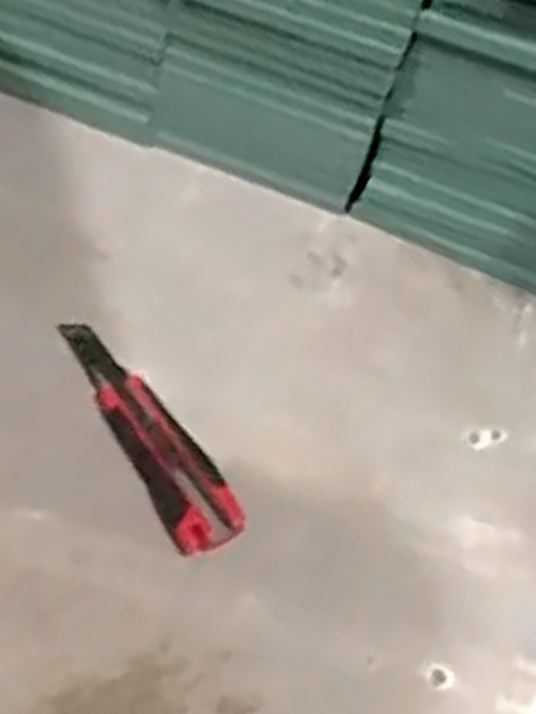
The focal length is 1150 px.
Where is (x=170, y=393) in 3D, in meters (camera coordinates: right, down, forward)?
(-0.059, 0.022, 0.701)

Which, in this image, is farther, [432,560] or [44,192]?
[44,192]

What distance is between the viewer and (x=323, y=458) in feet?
2.263

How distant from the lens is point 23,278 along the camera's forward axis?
729 millimetres

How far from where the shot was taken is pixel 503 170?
2.474 ft

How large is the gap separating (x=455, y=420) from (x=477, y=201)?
15.7 cm

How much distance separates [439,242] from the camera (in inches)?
32.02

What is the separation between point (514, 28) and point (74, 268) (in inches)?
12.08

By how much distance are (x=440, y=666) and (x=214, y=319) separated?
25.7cm

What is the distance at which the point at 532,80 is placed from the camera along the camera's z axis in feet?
2.293

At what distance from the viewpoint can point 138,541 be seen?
629mm

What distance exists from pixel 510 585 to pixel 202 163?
14.75 inches

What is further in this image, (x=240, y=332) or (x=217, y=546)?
(x=240, y=332)

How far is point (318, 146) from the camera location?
0.798 metres

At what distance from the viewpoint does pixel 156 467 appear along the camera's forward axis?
0.651 m

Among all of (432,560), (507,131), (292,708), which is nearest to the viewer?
(292,708)

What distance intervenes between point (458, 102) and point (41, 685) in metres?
0.432

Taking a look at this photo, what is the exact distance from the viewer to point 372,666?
606 millimetres

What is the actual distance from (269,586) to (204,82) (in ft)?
1.181

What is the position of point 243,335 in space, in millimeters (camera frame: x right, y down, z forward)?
(-16, -14, 733)

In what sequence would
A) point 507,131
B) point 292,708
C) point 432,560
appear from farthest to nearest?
1. point 507,131
2. point 432,560
3. point 292,708

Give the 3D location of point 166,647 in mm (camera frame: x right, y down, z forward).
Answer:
(-52, 147, 589)

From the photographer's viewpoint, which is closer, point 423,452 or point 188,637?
point 188,637
